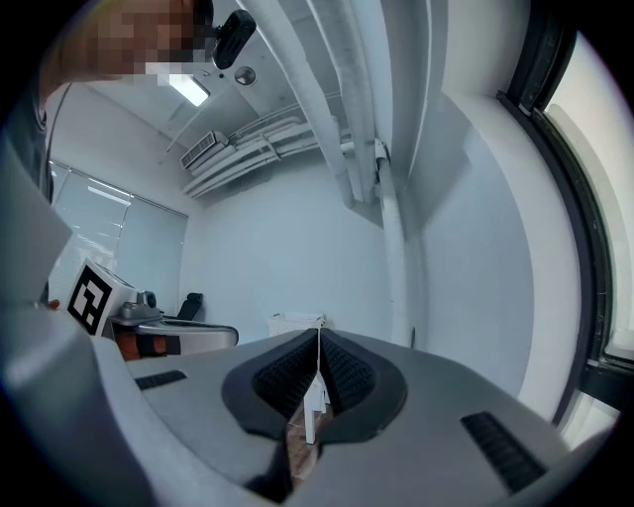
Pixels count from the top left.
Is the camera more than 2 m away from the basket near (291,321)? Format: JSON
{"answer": false}

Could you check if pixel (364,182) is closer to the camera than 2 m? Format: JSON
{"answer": true}

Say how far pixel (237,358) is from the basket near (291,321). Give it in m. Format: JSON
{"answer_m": 1.07}

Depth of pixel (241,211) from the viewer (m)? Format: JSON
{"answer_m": 1.97}

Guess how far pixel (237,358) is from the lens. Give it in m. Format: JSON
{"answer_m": 0.07}

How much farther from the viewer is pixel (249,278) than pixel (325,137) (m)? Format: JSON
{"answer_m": 1.03}

